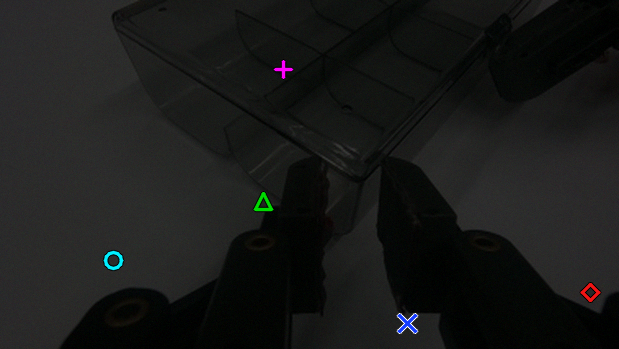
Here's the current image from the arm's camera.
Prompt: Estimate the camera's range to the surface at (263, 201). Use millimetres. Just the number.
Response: 146

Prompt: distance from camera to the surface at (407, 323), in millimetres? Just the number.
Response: 118

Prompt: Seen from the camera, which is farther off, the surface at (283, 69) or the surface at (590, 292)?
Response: surface at (283, 69)

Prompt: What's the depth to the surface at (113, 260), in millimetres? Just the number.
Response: 131

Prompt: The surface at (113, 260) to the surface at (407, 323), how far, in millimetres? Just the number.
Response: 108

